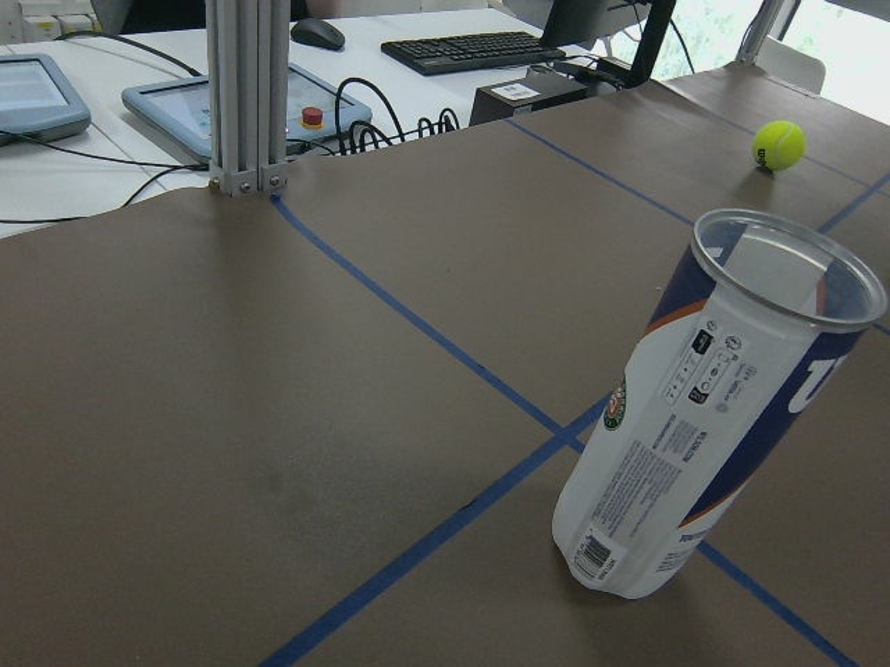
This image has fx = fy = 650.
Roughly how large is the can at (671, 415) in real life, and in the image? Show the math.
Real span ~ 20.8 cm
Endpoints: (562, 553), (817, 233)
Span in the image = sqrt((817 - 562)**2 + (553 - 233)**2) = 409 px
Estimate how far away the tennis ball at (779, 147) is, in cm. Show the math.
Real span ~ 6.5 cm
Endpoints: (779, 121), (779, 170)
Span in the image = 170 - 121 = 49 px
Distance from the camera = focal length * real span / span in the image = 650 * 6.5 / 49 = 86.2 cm
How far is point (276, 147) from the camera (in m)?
0.60
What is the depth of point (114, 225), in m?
0.54
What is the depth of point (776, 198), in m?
0.84
